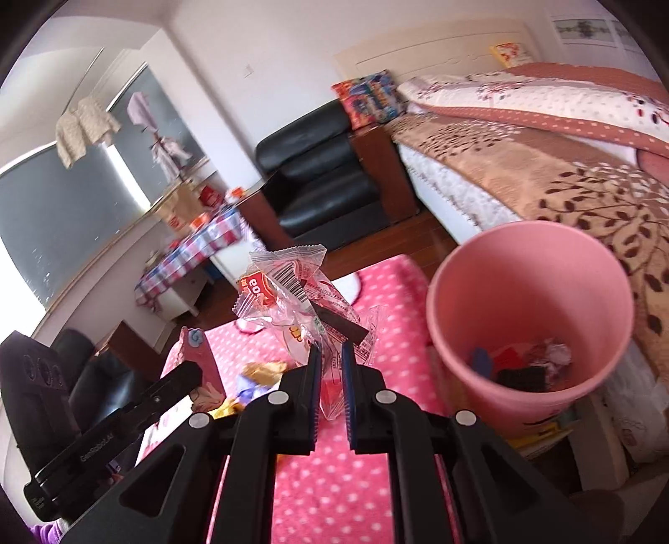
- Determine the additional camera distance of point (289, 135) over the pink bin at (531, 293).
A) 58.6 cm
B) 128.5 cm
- B
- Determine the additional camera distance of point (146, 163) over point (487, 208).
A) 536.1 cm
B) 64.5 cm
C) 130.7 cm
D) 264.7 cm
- C
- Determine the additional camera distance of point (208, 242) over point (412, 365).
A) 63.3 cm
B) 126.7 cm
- B
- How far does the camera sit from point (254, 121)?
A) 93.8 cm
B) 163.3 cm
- B
